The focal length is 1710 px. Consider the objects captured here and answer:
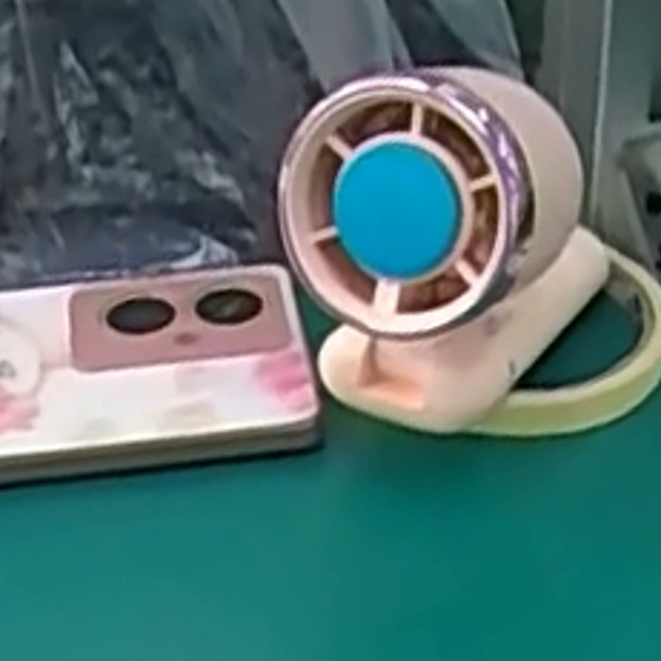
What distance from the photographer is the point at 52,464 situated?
0.429 metres

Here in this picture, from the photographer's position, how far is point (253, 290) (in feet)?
1.589

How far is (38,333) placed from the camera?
469 mm

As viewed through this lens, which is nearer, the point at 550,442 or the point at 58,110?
the point at 550,442

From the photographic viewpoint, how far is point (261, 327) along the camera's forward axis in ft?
1.547

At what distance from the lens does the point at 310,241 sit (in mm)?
399

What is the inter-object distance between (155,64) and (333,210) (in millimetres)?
132

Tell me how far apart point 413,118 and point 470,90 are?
2.2 cm

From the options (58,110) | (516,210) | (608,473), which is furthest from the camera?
(58,110)

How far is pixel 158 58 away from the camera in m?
0.510

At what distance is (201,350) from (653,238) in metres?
0.144

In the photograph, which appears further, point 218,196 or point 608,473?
point 218,196

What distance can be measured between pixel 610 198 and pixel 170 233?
0.128 m

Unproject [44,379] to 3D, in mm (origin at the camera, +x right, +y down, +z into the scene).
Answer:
(-75, 13, 450)

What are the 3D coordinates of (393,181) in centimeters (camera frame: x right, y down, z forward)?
(1.4, -3.4, 39.3)

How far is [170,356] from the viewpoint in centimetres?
46.1

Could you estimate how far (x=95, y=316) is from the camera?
1.560ft

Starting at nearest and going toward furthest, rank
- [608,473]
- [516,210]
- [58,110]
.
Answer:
[516,210] → [608,473] → [58,110]

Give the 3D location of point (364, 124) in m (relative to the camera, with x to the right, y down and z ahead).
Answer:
(0.008, -0.046, 0.392)

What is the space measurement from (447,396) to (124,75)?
0.159 meters

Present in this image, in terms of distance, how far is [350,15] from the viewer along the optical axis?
50.7 centimetres

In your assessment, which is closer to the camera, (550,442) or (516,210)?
(516,210)

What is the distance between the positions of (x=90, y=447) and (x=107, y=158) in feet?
0.385
